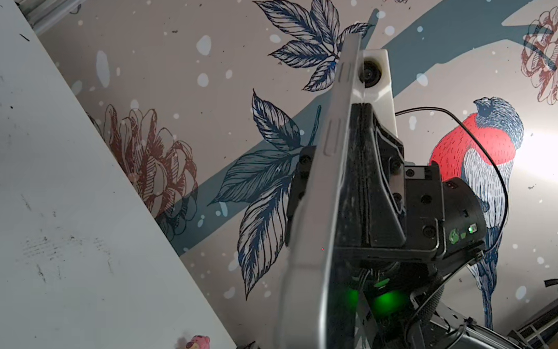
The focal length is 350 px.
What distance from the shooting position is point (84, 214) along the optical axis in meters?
0.517

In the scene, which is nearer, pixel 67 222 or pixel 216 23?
pixel 67 222

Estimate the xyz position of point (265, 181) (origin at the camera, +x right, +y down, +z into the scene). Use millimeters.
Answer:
(-22, 11, 684)

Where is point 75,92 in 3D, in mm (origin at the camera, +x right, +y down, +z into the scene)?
(-386, -150, 737)

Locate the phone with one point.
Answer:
[316, 240]

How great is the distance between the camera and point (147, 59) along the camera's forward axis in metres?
0.706

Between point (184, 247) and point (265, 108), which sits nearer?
point (265, 108)

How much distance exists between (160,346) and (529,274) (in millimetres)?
663

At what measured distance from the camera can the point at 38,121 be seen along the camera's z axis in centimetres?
54.6

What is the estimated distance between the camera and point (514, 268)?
2.080 feet

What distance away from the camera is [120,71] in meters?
0.718

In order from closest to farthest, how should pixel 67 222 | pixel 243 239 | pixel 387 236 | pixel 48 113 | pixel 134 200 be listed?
pixel 387 236 < pixel 67 222 < pixel 48 113 < pixel 134 200 < pixel 243 239

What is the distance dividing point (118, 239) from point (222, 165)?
0.724ft

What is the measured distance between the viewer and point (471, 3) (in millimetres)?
589

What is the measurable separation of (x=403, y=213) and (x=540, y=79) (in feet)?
1.954

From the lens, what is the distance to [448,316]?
0.328 metres

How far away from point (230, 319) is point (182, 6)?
0.575 m

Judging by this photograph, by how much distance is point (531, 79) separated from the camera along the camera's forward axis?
0.584m
